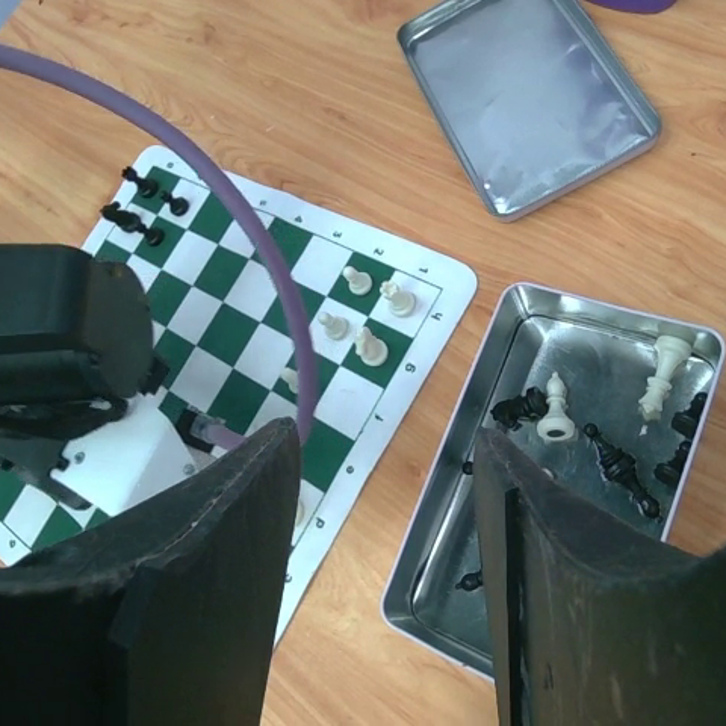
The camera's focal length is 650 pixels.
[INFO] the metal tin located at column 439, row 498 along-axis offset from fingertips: 8 centimetres
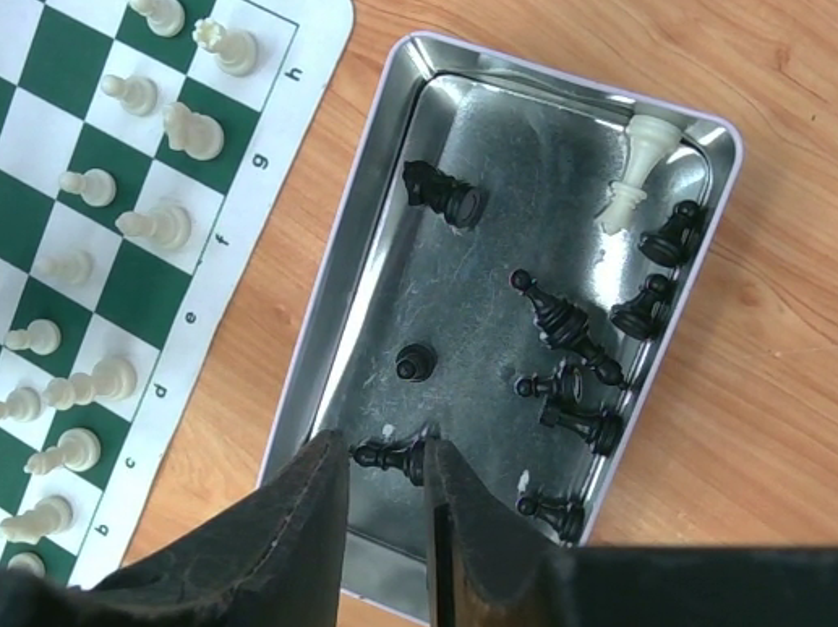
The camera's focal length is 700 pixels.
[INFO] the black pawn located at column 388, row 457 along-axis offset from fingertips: 7 centimetres
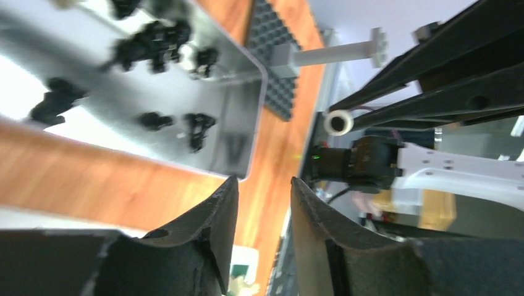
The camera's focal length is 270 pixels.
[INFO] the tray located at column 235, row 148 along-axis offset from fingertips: 9 centimetres
